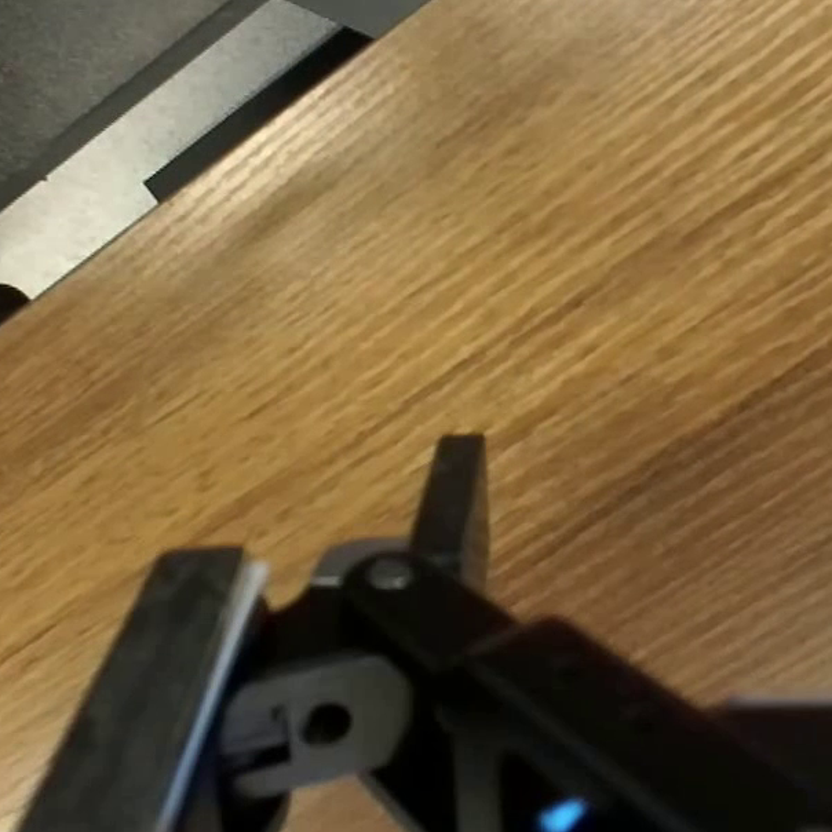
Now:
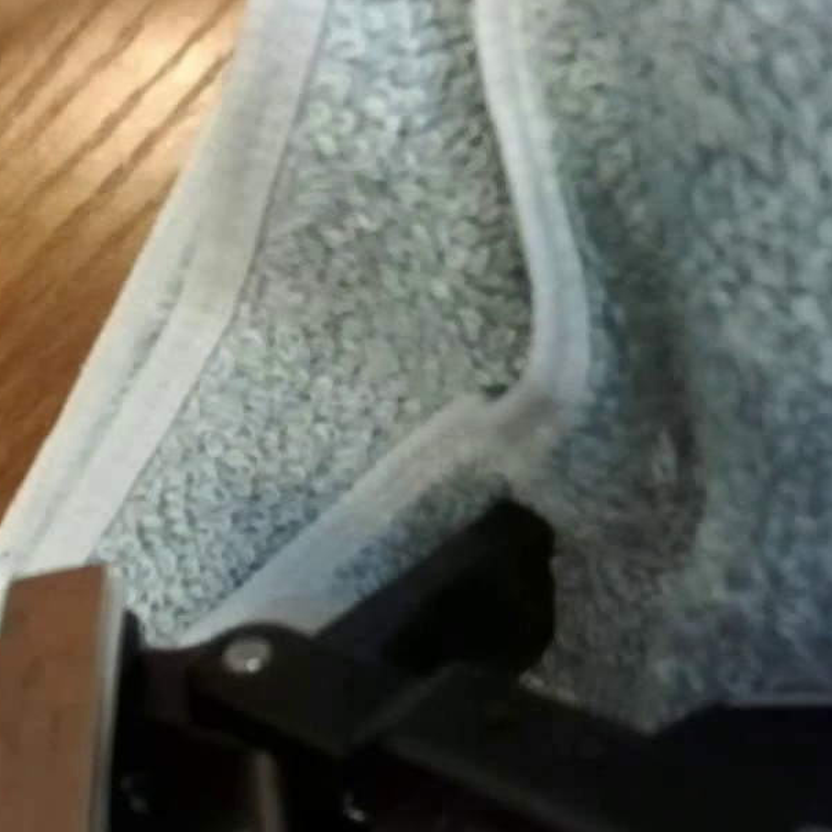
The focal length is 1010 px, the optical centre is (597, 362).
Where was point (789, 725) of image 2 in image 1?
on the gripper
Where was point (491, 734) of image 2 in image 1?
on the gripper
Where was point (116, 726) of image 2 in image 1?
on the gripper
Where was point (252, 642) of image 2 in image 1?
on the gripper
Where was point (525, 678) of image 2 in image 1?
on the gripper
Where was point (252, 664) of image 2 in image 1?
on the gripper
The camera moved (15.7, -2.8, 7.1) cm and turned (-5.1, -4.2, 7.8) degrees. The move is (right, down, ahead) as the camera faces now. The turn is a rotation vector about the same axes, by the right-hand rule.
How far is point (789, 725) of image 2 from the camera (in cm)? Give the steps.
Same point in image 1: it moves with the camera, so can't triangulate
Estimated depth ≈ 8.9 cm
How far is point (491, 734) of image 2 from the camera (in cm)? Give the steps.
Same point in image 1: it moves with the camera, so can't triangulate
Estimated depth ≈ 8.6 cm
